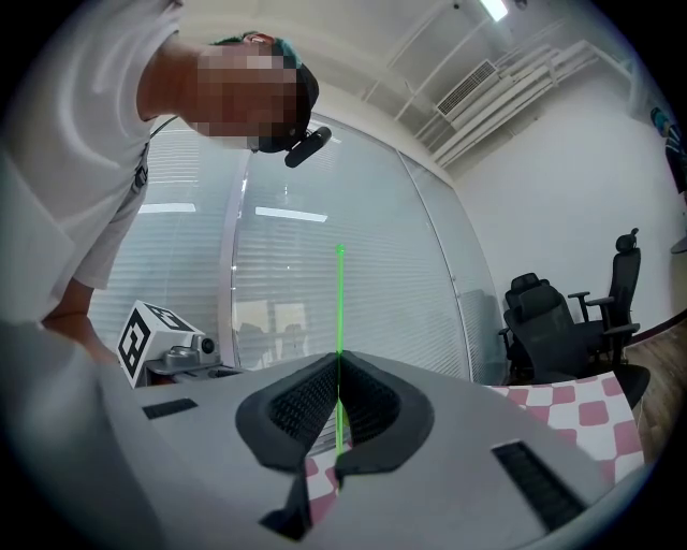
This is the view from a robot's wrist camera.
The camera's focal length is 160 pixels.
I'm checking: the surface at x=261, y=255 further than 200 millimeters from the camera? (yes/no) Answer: yes
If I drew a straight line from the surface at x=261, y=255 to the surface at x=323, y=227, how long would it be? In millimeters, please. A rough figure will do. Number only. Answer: 232
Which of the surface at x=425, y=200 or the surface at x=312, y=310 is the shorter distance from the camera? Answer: surface at x=312, y=310
